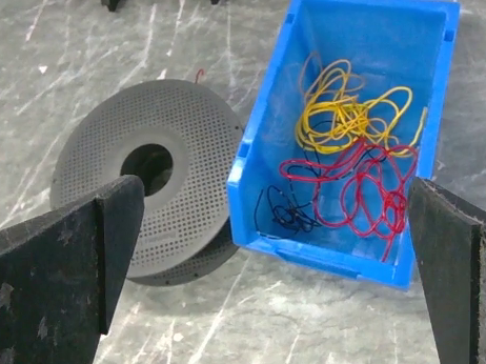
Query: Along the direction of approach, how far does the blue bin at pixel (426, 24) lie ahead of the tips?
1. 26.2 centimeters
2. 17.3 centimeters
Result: 1. 26.2 centimeters
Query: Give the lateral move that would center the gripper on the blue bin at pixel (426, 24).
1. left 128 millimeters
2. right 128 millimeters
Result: 2. right 128 millimeters
